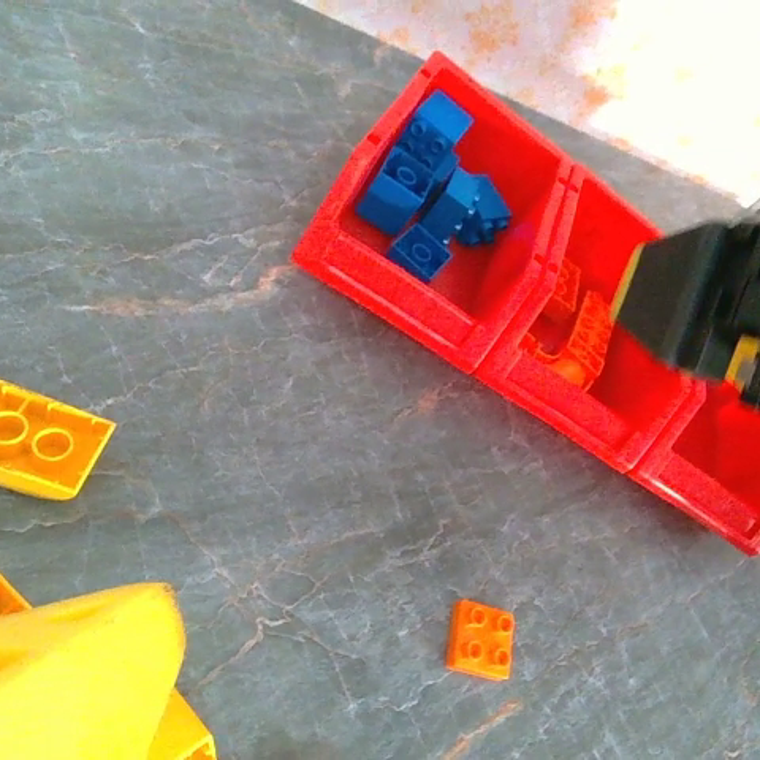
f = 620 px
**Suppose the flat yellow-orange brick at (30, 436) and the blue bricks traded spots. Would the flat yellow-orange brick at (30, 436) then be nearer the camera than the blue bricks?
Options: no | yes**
no

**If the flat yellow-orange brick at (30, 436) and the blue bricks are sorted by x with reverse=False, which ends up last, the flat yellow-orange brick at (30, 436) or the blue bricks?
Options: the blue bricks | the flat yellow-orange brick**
the blue bricks

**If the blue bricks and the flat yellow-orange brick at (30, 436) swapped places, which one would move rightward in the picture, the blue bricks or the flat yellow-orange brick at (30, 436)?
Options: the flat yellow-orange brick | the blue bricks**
the flat yellow-orange brick

